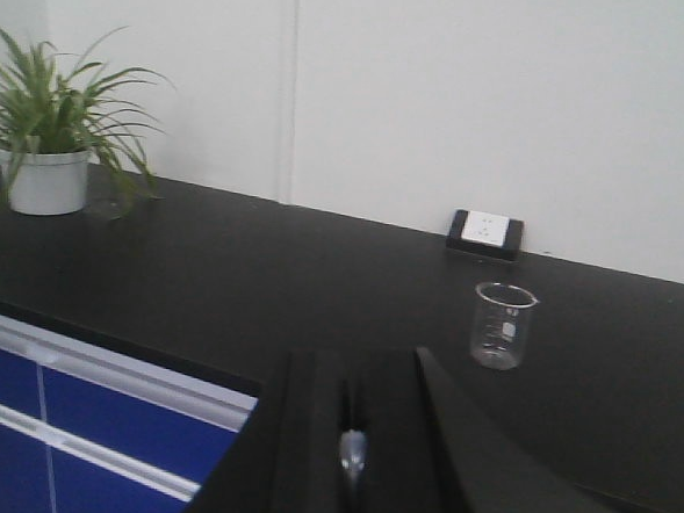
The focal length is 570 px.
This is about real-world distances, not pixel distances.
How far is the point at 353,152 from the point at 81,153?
568mm

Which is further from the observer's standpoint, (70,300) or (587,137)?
(587,137)

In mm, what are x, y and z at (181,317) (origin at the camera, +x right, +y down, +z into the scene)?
(-220, 84, 797)

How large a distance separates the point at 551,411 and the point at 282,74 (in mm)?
961

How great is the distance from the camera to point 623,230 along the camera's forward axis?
114.8 cm

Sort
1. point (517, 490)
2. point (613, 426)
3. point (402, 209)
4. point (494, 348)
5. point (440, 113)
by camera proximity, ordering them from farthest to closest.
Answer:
point (402, 209)
point (440, 113)
point (494, 348)
point (613, 426)
point (517, 490)

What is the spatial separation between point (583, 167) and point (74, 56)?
4.245ft

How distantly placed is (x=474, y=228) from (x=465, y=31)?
39.9 centimetres

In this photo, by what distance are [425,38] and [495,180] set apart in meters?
0.329

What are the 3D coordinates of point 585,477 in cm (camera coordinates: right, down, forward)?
(23.7, 21.5, 56.5)

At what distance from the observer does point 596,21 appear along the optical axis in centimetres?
105.3

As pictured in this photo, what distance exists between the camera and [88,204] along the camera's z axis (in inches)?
48.85

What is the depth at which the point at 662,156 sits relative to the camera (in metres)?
1.081

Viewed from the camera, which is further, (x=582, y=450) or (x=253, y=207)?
(x=253, y=207)

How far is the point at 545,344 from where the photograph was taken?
2.719 ft

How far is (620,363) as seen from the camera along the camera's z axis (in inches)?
31.41

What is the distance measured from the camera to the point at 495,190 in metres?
1.217

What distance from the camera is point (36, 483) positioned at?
0.934 metres

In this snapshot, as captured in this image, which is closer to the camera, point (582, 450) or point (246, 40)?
point (582, 450)

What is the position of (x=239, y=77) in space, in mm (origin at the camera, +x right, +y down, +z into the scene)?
(-242, -427, 1357)

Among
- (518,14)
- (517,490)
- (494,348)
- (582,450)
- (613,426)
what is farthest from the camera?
(518,14)

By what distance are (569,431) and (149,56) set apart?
1.285 m

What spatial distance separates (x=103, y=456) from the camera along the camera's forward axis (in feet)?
2.805
